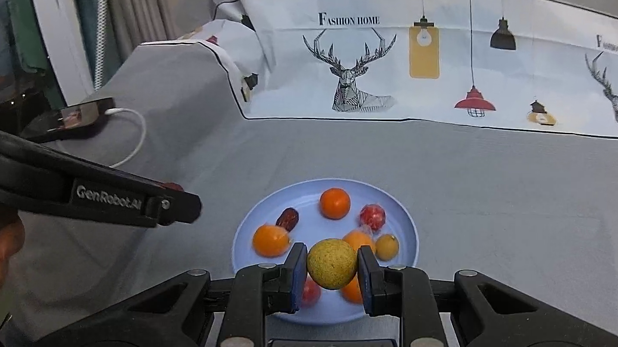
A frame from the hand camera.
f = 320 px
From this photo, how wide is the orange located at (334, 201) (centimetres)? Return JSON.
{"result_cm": 3.7}
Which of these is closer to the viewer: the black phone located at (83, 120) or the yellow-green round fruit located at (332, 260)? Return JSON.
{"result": "yellow-green round fruit"}
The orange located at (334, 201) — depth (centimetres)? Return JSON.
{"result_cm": 37.9}
